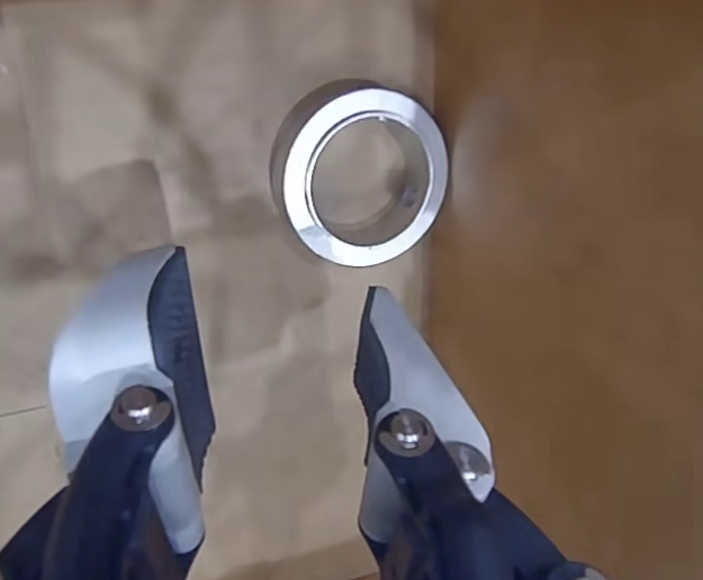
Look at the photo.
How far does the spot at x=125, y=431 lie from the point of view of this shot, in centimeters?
8.4
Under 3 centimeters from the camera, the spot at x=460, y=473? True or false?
false
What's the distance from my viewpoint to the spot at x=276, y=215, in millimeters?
155
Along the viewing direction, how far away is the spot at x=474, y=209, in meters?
0.153
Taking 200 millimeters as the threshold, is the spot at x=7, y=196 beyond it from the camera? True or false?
false
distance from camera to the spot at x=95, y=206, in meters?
0.137
